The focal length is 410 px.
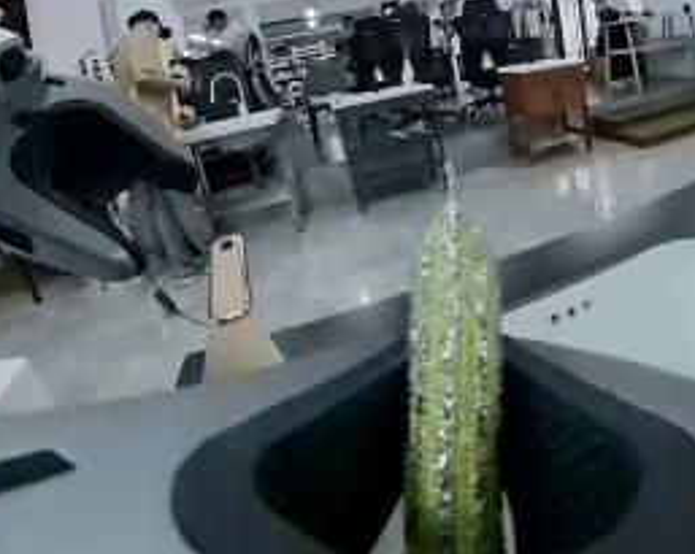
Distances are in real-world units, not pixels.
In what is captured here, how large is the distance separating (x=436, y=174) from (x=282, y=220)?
119.4 centimetres

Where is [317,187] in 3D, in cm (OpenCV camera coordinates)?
(-25.6, -71.1, 336.3)

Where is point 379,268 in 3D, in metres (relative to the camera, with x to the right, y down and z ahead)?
(0.166, -0.039, 2.191)

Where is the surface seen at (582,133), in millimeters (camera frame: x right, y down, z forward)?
(1850, -1064, 2747)

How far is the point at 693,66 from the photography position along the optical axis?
2957mm

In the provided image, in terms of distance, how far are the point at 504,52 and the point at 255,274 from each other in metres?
2.684

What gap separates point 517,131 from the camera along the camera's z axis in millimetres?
2837

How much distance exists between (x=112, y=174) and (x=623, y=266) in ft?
1.589

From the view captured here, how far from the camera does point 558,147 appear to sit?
2912mm

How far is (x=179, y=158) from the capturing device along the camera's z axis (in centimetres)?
23.2

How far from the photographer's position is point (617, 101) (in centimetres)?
294.8

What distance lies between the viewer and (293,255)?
8.335 feet

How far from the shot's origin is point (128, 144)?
22.5 cm

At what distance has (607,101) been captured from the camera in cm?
302.4

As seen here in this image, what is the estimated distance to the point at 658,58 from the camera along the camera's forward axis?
10.793 feet
